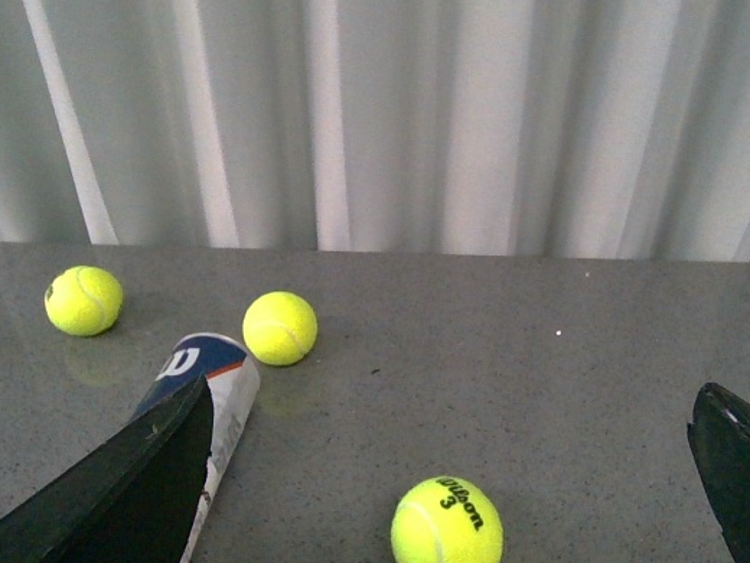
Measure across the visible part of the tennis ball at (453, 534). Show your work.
Physical size ≈ 6.5 cm
Edge pixels: (397, 562), (497, 513)
Apparent size = sqrt((497 - 397)^2 + (562 - 513)^2) = 111 px
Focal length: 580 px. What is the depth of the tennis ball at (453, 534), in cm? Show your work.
Distance = focal length * physical size / apparent size = 580 * 6.5 / 111 = 34.0 cm
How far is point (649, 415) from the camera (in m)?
0.49
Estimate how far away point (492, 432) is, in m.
0.47
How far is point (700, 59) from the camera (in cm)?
63.6
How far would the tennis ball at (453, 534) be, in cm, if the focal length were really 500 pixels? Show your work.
Distance = focal length * physical size / apparent size = 500 * 6.5 / 111 = 29.3 cm
